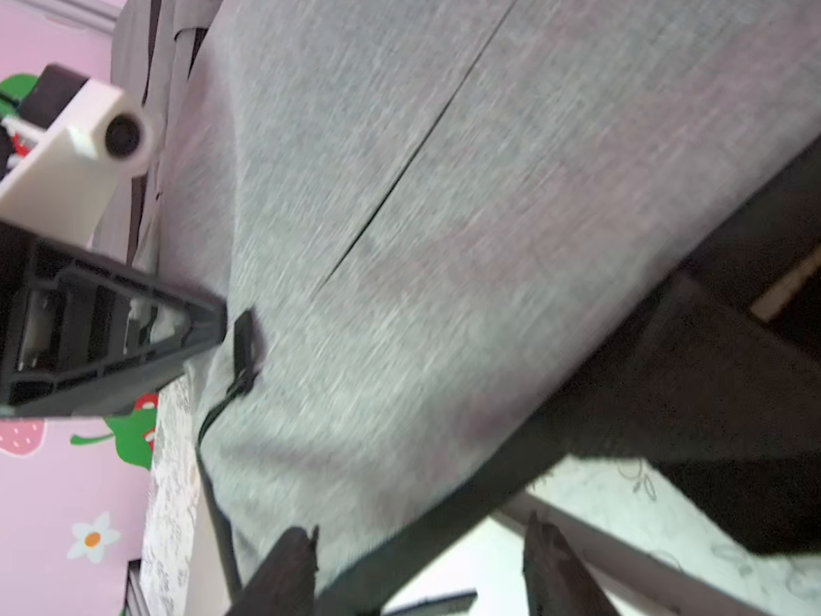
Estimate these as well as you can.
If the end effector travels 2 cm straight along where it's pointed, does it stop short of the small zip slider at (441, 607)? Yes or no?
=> yes
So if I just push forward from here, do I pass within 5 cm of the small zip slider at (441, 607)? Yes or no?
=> no
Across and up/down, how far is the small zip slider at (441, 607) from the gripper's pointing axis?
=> right: 0.8 cm and down: 8.3 cm
